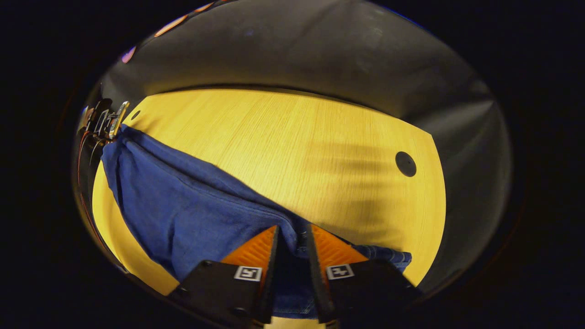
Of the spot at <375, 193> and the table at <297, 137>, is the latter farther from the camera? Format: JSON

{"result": true}

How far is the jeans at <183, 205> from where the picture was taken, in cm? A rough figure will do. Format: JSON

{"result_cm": 16}

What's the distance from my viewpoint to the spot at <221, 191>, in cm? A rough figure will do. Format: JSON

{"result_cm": 17}

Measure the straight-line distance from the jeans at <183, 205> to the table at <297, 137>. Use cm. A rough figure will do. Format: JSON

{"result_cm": 21}

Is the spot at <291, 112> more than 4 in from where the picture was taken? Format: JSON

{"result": true}

